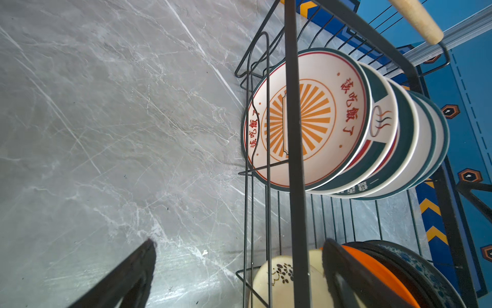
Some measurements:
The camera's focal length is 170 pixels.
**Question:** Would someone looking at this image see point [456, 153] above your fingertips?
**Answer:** yes

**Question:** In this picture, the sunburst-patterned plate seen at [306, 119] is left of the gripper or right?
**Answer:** right

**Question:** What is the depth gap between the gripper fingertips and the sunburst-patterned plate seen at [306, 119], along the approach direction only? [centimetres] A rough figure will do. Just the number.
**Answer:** 16

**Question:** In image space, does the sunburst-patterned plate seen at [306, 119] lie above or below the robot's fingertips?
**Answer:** above

